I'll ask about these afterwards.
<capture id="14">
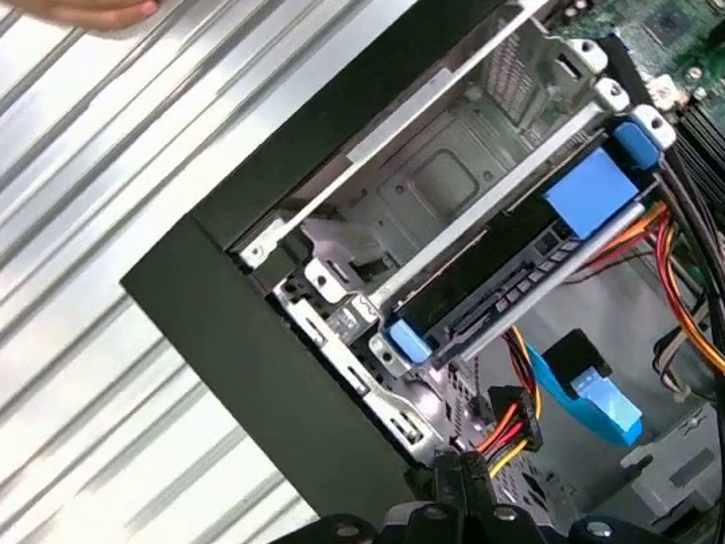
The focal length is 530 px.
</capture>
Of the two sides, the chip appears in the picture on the right.
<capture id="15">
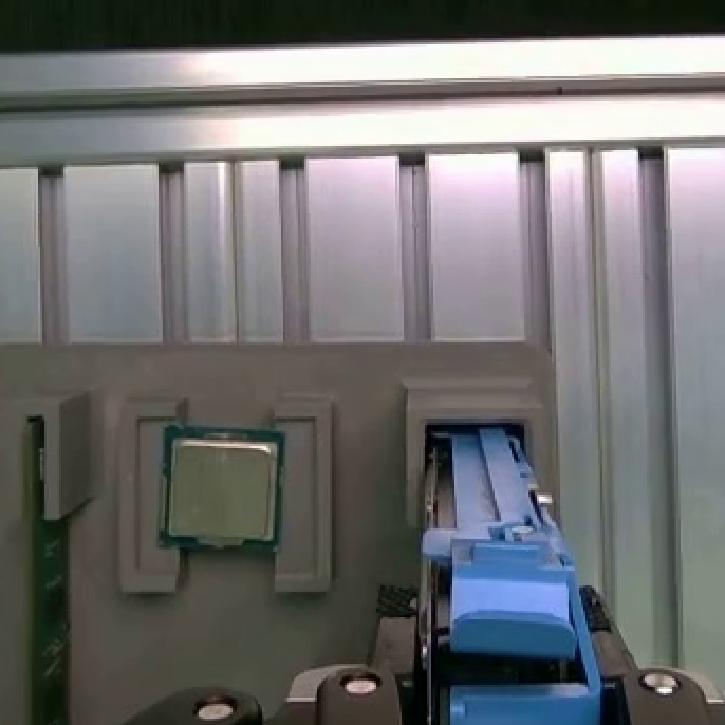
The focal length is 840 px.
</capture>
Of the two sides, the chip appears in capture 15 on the left.
